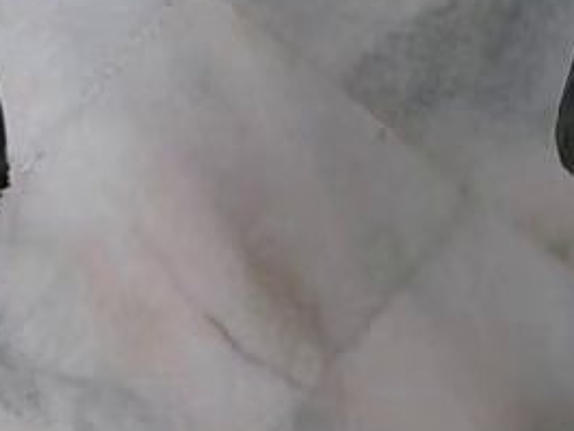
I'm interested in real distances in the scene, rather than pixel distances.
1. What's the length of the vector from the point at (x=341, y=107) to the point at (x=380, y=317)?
As the crow flies, the point at (x=341, y=107) to the point at (x=380, y=317) is 0.163 meters.
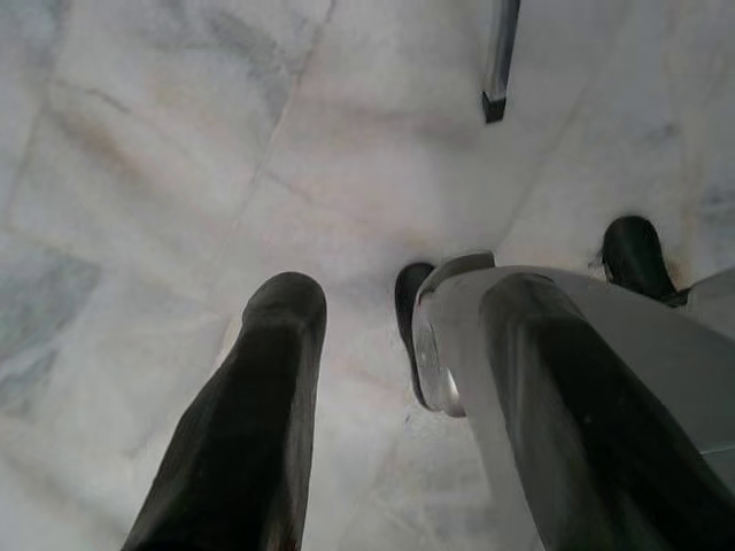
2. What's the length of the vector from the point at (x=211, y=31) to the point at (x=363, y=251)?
As the crow flies, the point at (x=211, y=31) to the point at (x=363, y=251) is 0.314 meters.
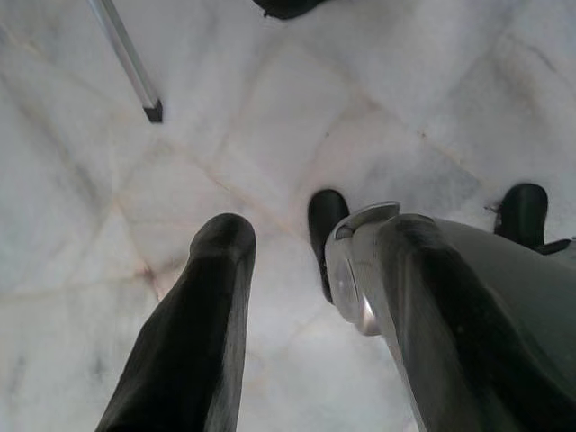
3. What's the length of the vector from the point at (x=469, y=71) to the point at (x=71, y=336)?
As the crow flies, the point at (x=469, y=71) to the point at (x=71, y=336) is 0.811 meters.
